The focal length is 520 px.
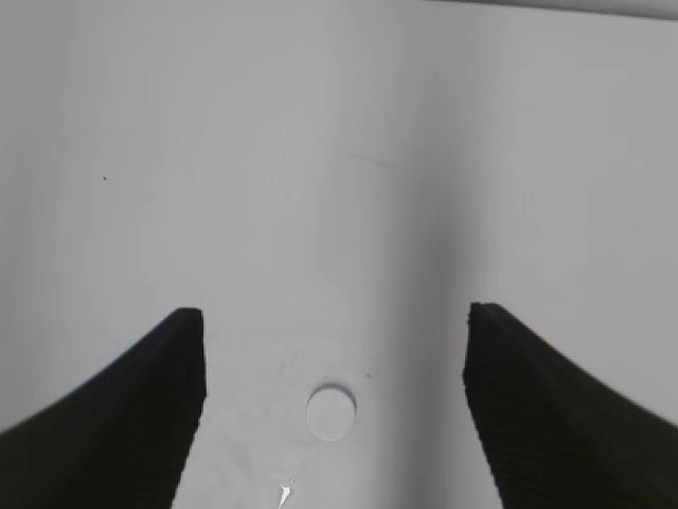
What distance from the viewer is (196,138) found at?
1.442 feet

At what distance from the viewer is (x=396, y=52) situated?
1.439 feet

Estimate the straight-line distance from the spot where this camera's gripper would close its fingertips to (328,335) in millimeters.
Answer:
304

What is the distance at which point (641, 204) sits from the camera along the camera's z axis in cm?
41.6

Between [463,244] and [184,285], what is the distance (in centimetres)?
23.0

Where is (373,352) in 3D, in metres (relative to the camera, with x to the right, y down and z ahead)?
(0.026, 0.094, 0.417)

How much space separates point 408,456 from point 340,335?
106 mm

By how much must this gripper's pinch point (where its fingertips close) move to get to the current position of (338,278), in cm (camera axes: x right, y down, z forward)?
(-0.1, 1.0, 30.2)

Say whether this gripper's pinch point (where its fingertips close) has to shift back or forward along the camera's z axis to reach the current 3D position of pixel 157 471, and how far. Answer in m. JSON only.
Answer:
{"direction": "back", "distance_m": 0.028}

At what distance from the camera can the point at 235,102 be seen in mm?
441

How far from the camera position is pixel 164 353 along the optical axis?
96 mm

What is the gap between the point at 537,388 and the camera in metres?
0.09

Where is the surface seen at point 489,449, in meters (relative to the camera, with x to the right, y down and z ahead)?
(0.030, 0.044, 0.107)

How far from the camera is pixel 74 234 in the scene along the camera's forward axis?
1.433 feet

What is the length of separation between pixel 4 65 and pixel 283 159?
0.845ft

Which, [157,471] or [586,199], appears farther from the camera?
[586,199]

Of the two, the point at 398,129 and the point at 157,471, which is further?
the point at 398,129

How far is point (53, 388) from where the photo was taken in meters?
0.42

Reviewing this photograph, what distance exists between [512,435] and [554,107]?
387 mm

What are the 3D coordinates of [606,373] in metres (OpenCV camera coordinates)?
(0.205, 0.107, 0.406)

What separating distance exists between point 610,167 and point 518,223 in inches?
3.39

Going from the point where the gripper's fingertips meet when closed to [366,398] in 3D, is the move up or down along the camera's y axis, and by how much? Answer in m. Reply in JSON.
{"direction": "down", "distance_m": 0.104}

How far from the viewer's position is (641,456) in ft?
0.21

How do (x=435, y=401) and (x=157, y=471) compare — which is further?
(x=435, y=401)

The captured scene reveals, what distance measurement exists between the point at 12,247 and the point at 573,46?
0.49 meters
